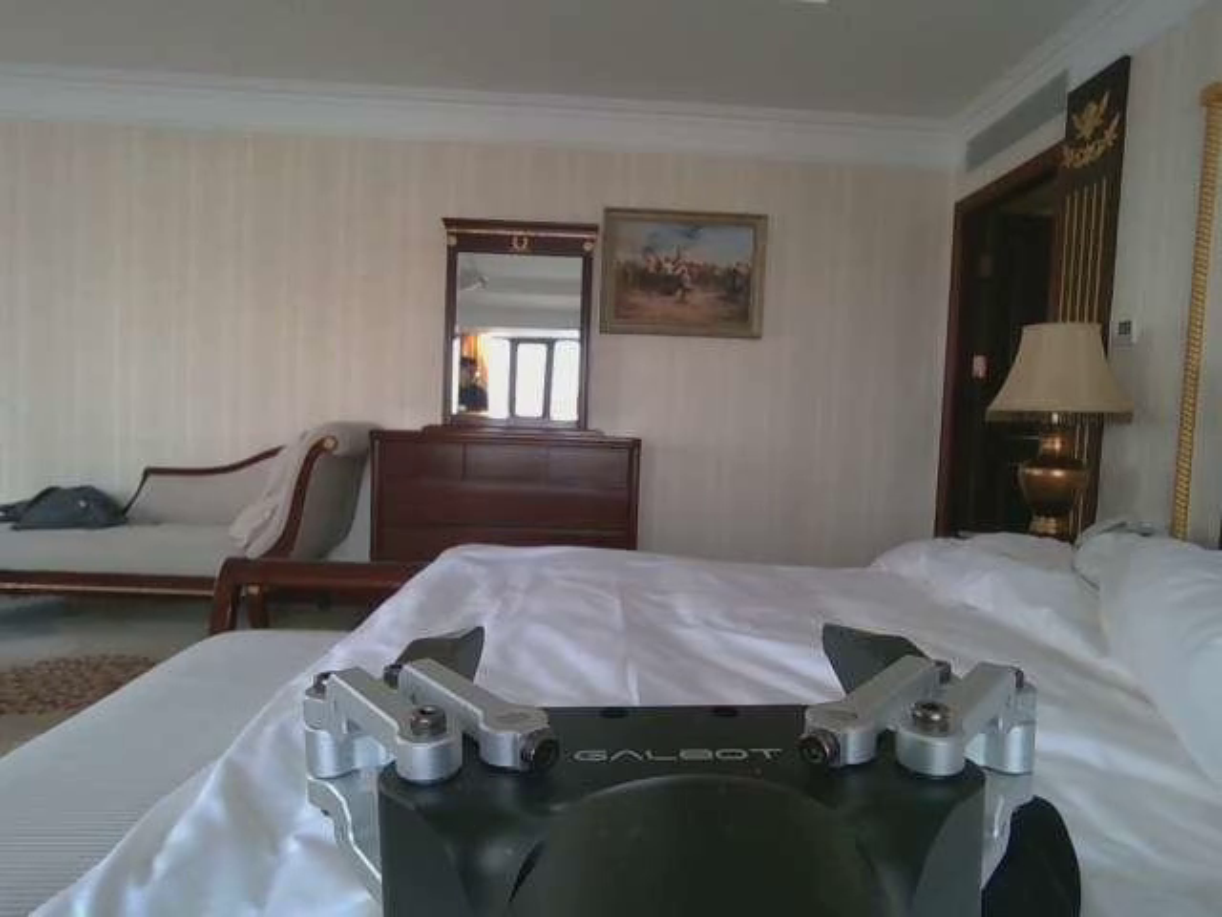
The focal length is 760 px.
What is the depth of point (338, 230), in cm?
360.5
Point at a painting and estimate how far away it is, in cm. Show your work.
Position in the image: (682, 270)
Edge pixels: (602, 270), (762, 277)
Size in pixels = sqrt((762 - 602)^2 + (277 - 270)^2) = 160 px
Physical size ≈ 79.1 cm
Depth = focal length * physical size / size in pixels = 760 * 79.1 / 160 = 375.7 cm
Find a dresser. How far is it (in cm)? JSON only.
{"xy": [506, 495], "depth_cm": 323.7}
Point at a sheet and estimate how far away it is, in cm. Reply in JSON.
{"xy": [650, 612], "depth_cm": 122.8}
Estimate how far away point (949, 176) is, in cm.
373.3
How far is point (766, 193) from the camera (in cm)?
369.7
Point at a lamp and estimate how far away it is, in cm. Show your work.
Position in the image: (1058, 373)
Edge pixels: (1022, 492), (1099, 326)
Size in pixels = sqrt((1099 - 1022)^2 + (492 - 326)^2) = 183 px
Physical size ≈ 59.2 cm
Depth = focal length * physical size / size in pixels = 760 * 59.2 / 183 = 245.9 cm
